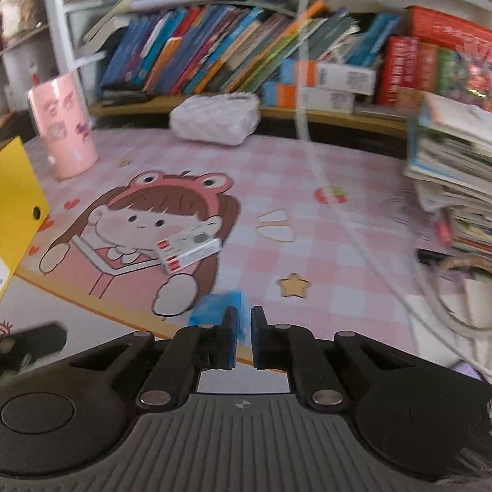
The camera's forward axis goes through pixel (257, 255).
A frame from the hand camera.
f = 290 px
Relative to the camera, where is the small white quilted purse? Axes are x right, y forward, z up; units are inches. (-1.2, 15.1, 6.9)
